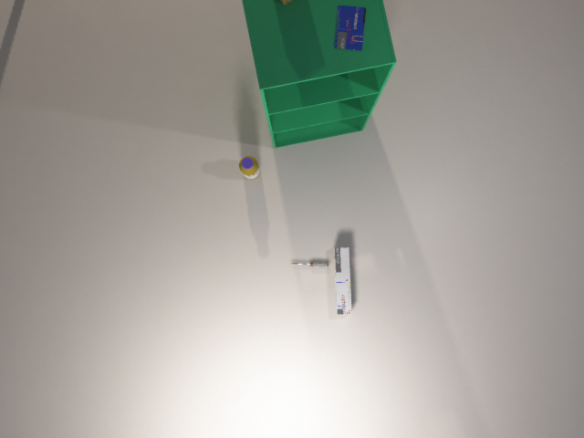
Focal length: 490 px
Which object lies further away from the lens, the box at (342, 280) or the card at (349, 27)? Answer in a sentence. Out of the box at (342, 280) and the card at (349, 27), the one further from the camera is the box.
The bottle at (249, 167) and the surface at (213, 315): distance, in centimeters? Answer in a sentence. The Euclidean distance from the bottle at (249, 167) to the surface at (213, 315) measures 44 centimeters.
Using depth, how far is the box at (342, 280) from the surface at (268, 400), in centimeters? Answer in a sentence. The distance separating the box at (342, 280) and the surface at (268, 400) is roughly 40 centimeters.
